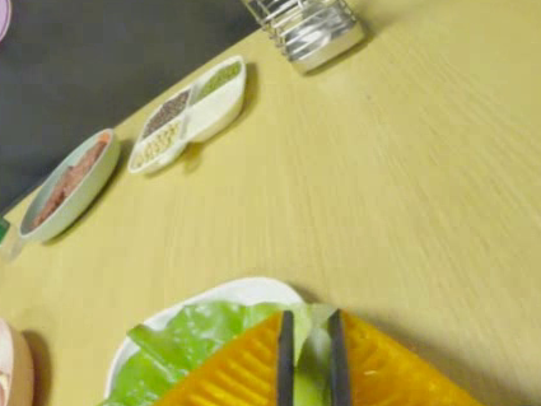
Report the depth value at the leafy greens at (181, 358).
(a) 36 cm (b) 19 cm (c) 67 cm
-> b
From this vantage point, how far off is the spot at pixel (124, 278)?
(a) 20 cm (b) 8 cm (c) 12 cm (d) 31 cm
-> d
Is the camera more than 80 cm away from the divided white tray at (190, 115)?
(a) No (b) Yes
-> a
